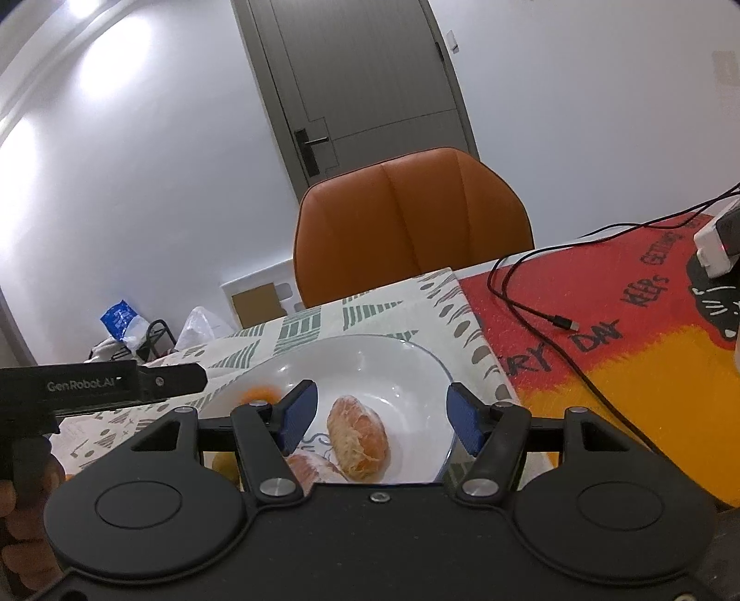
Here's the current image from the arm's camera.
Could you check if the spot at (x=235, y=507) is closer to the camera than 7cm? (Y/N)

Y.

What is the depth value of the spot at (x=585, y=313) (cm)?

Roughly 28.5cm.

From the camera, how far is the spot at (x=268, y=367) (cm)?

Roughly 29.1cm.

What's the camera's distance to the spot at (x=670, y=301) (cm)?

Roughly 24.8cm.

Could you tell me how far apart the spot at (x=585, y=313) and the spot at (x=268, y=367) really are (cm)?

Roughly 29.6cm.

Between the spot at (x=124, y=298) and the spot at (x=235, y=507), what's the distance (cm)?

Roughly 220.6cm.

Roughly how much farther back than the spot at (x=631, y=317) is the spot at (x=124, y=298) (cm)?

Roughly 140.0cm.

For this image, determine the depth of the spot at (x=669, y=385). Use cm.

Roughly 17.6cm.

